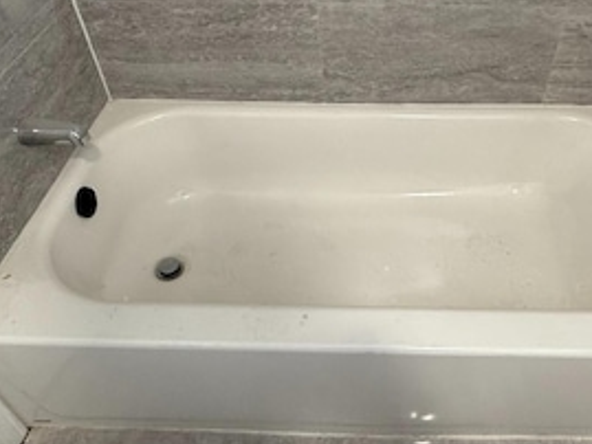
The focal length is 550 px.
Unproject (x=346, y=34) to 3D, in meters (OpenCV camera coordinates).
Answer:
(0.12, -0.44, 1.21)

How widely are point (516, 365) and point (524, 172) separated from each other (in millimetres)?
638

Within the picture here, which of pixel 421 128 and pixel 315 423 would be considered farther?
pixel 421 128

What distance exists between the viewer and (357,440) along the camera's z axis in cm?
115

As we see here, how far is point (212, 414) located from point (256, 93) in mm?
737

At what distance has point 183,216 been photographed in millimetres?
1501

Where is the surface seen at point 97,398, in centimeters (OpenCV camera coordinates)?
(-35, 31, 112)

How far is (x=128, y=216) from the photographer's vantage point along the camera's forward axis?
1444mm

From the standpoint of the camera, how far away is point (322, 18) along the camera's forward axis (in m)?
1.19

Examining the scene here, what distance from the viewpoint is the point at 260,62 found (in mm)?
1307

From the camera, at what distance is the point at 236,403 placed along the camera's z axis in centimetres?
108

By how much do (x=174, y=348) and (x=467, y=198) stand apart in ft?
2.76

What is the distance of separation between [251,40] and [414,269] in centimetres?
68

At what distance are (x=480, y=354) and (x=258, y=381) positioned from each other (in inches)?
14.9

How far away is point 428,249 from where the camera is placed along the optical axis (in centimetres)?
136

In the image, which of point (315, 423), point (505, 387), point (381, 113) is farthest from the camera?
point (381, 113)

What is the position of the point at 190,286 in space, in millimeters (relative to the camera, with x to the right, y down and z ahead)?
(-237, 142, 1385)

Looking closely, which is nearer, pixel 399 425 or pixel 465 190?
pixel 399 425

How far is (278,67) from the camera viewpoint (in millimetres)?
1310

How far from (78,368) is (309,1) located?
0.84 m

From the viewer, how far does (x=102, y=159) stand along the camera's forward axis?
134 cm

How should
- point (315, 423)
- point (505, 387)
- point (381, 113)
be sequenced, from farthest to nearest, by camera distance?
1. point (381, 113)
2. point (315, 423)
3. point (505, 387)
